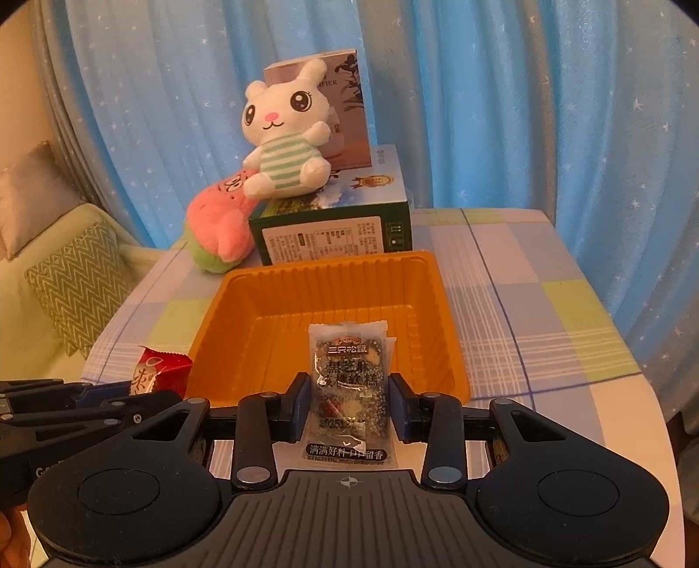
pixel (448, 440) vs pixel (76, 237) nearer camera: pixel (448, 440)
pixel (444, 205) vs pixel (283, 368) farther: pixel (444, 205)
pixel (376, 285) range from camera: 412mm
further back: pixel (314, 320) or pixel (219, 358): pixel (314, 320)
